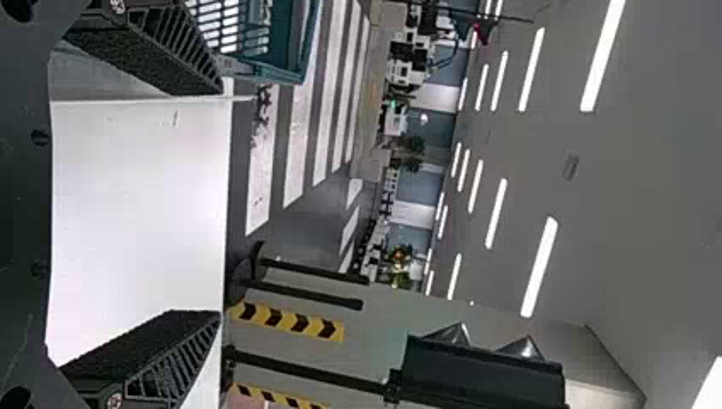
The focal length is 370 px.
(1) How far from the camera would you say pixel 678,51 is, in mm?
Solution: 2532 mm
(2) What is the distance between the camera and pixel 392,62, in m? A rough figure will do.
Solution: 8.66 m
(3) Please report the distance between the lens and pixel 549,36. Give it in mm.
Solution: 5304 mm
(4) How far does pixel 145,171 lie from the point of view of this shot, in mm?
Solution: 408 mm
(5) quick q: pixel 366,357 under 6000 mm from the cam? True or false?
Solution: true
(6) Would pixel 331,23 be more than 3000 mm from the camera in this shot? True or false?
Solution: true
